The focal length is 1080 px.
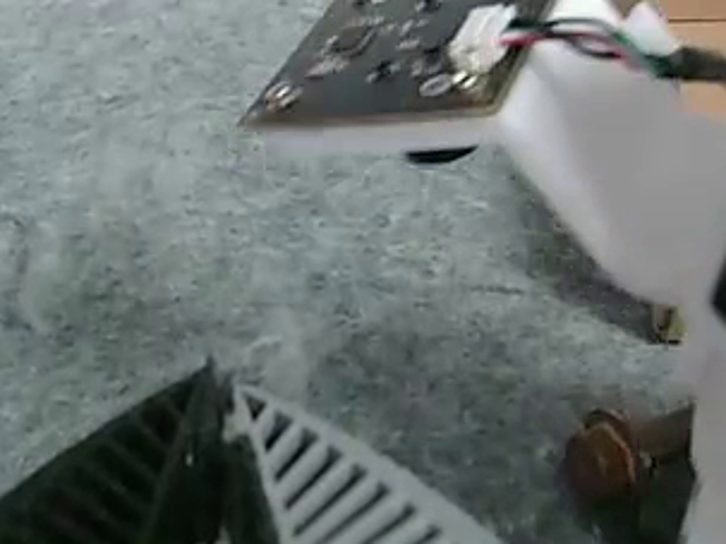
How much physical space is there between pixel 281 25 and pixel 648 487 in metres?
0.22

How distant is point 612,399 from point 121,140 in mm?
165

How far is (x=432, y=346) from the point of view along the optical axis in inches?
10.34

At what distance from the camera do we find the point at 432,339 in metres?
0.26

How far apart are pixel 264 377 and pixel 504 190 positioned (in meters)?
0.09

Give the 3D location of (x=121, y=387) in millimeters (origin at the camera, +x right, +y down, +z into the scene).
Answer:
(-57, 27, 253)

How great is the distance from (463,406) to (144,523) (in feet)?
0.49

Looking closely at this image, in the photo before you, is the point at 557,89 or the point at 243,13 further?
the point at 243,13

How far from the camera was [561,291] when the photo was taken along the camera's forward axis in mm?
276

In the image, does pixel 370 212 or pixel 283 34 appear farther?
pixel 283 34

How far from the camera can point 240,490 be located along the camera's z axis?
0.12 metres

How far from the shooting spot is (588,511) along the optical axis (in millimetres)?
228

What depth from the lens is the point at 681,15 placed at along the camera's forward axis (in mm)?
361

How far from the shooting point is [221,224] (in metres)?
0.30

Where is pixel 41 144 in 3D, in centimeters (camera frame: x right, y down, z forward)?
(-9.8, -3.9, 32.4)

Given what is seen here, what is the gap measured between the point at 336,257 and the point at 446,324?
1.44 inches

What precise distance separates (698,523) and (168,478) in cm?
8.8

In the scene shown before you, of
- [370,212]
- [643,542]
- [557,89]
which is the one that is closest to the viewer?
[557,89]

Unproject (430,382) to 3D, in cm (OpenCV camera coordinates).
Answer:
(1.6, 2.6, 25.5)

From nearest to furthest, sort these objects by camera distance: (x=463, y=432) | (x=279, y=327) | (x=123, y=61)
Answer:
(x=463, y=432) → (x=279, y=327) → (x=123, y=61)

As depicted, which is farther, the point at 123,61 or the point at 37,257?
the point at 123,61

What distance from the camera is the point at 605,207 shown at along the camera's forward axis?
16.9 centimetres

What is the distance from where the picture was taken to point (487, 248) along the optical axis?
288 millimetres
